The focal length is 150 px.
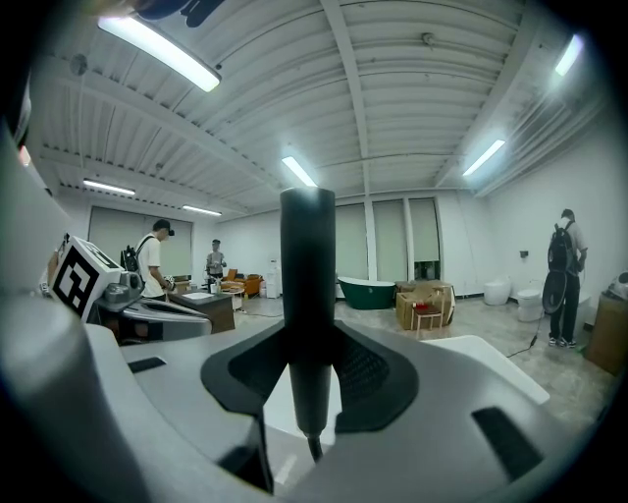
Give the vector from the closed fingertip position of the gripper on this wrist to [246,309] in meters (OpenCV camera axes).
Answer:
(-1.530, 1.384, 3.180)

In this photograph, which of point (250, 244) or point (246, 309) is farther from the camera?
point (250, 244)

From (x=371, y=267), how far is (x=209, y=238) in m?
6.13

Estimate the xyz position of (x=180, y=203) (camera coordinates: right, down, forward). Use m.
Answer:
(-4.371, -1.563, 3.909)

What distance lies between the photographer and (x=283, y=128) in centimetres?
168.3

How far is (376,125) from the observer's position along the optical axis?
5.222ft

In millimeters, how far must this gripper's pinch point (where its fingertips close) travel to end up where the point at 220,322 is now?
1889

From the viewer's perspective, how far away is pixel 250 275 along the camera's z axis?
488.1cm

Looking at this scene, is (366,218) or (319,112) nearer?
(319,112)

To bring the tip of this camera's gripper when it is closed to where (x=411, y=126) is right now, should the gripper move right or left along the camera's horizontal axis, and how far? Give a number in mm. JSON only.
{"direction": "right", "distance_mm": 1434}

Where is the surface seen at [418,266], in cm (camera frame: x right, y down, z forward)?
(273.0, 41.2, 326.1)

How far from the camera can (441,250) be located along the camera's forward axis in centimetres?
302.1

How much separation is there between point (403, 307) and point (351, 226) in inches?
97.86

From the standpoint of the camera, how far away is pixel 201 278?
16.696ft

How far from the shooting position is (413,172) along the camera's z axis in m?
2.66

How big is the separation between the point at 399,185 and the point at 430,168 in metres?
0.82

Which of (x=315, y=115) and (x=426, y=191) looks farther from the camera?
(x=426, y=191)

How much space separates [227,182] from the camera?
10.039 feet

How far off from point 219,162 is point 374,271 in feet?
13.61

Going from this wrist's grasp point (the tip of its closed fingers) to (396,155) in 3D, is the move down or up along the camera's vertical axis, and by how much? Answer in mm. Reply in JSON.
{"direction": "up", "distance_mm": 1550}

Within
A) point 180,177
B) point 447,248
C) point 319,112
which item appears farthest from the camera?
point 447,248

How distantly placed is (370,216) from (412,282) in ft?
6.23

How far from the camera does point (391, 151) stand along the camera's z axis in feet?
6.98

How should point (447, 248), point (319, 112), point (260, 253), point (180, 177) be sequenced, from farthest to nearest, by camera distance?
1. point (260, 253)
2. point (447, 248)
3. point (180, 177)
4. point (319, 112)

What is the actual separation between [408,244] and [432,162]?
75.24 inches

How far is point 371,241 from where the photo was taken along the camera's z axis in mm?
3619

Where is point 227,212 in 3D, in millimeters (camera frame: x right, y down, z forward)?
(-3299, -1496, 5343)
